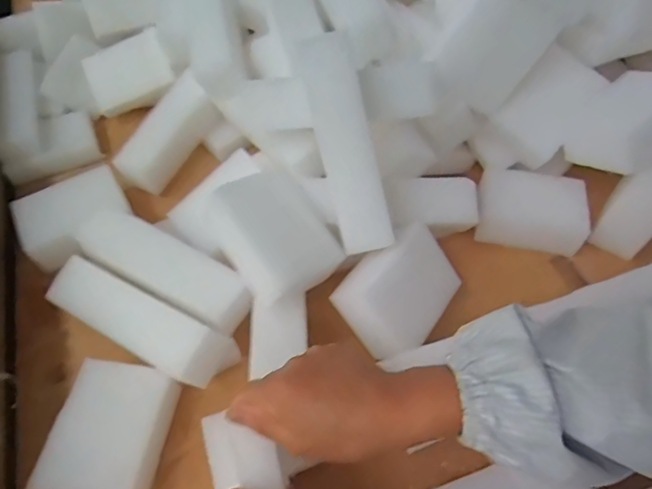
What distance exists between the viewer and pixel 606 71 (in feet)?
1.750

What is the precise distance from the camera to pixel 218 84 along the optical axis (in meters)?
0.558

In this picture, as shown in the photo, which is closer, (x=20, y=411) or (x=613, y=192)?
(x=20, y=411)

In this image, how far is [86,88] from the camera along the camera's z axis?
680mm

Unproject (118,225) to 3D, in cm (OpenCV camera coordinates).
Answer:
(-21.4, -1.9, 49.8)

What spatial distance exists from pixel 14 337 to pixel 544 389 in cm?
49.8

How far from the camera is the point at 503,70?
556 mm

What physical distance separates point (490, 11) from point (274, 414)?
0.469 m

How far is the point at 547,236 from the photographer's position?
1.941 ft

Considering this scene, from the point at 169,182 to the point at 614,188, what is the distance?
0.518 meters

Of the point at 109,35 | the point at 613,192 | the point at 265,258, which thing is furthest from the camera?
the point at 109,35

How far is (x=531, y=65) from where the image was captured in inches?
21.11

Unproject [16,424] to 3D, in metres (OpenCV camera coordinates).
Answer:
(-0.290, 0.169, 0.452)

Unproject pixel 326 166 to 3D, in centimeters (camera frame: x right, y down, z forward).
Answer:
(0.1, -7.1, 44.1)

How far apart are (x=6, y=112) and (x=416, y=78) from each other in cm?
53.6

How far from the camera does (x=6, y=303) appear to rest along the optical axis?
0.517 metres

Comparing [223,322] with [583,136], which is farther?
[583,136]

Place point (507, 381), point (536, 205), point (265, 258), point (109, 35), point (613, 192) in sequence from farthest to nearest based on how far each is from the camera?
point (109, 35)
point (536, 205)
point (613, 192)
point (265, 258)
point (507, 381)

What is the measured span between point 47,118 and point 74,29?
149 millimetres

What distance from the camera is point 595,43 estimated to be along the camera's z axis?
53.6 centimetres

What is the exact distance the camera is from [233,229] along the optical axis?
1.448 ft

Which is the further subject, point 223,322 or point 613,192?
point 613,192

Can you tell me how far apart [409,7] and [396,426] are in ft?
1.594
